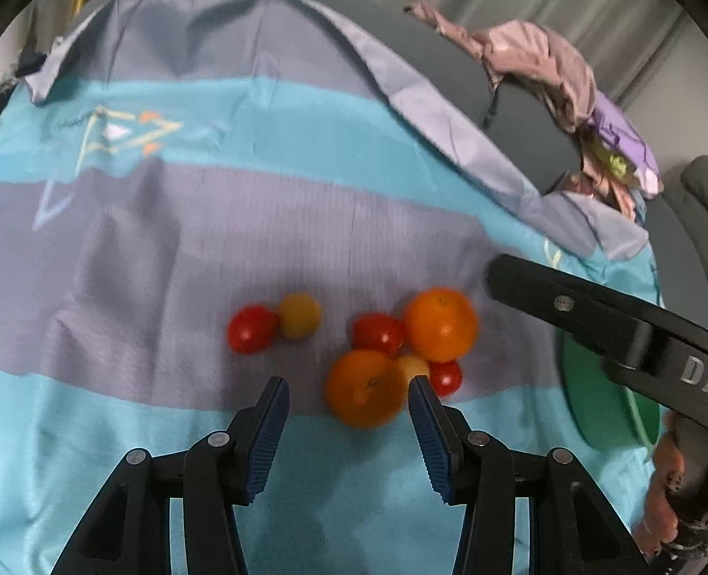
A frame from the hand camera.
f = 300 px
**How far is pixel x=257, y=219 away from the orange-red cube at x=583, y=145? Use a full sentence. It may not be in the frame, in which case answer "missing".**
missing

**Locate a yellow tomato and estimate the distance from the camera (centimeters). It may not be in the frame, in which case answer "missing".**
x=299, y=314, 16.1 cm

**Let me know the depth of pixel x=356, y=468. Use a full sentence.**
From where the picture was taken, pixel x=356, y=468 is about 14.1 cm away.

**How far does the camera sit from pixel x=280, y=472? Use a full sentence.**
The scene depth at pixel x=280, y=472 is 12.7 cm.

**At what distance from the camera does the red tomato at x=251, y=328 appear? Use a full sentence. It may not be in the frame, in which case answer "missing".**
From the look of it, the red tomato at x=251, y=328 is 14.5 cm from the camera.

